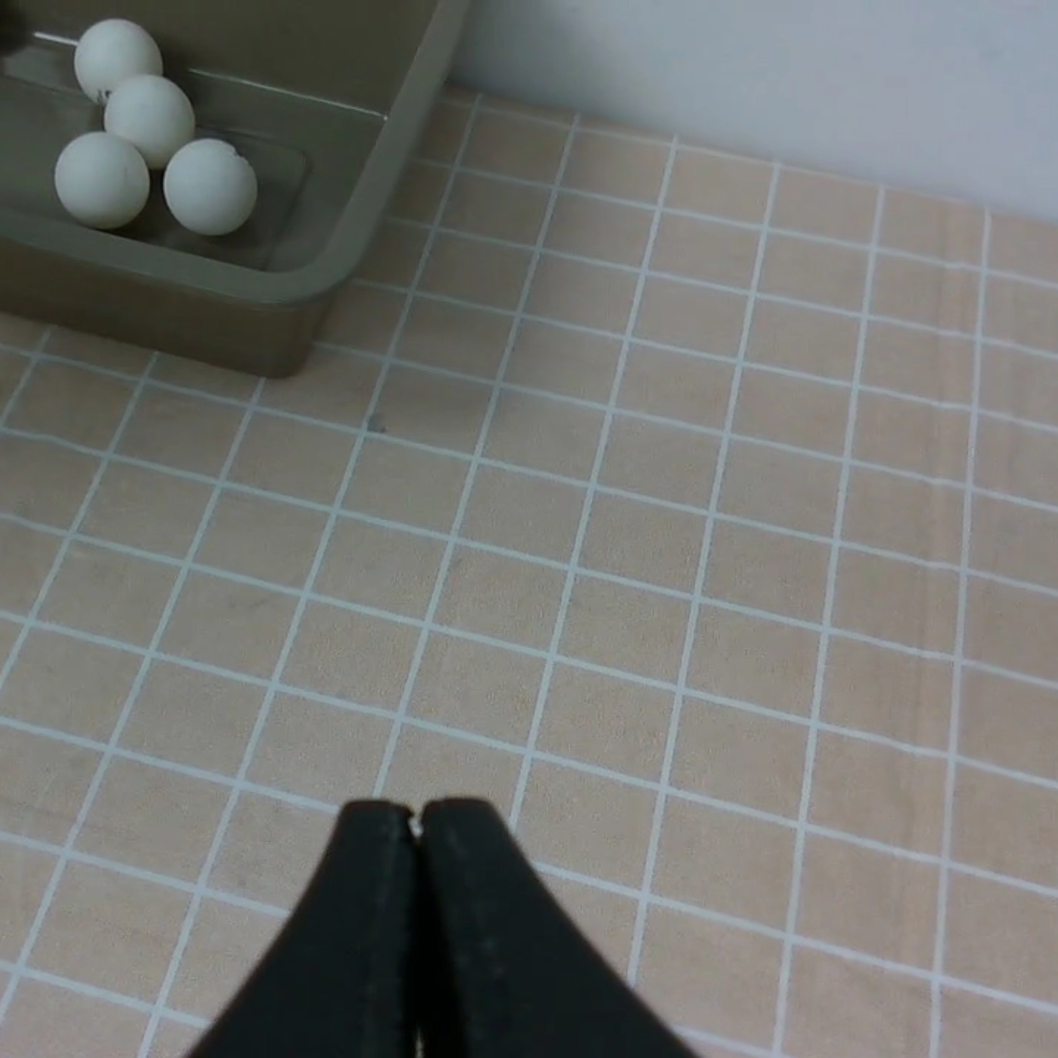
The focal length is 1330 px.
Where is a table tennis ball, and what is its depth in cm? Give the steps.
Position in the image: (209, 185)
Edge pixels: (175, 154), (244, 223)
Size in the image = √((244 − 175)² + (223 − 154)²) = 98 px
Real size ≈ 4.0 cm
Depth = focal length × real size / size in the image = 1330 × 4.0 / 98 = 54.3 cm
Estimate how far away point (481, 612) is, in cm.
50.1
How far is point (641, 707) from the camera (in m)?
0.48
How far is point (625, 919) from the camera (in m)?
0.44
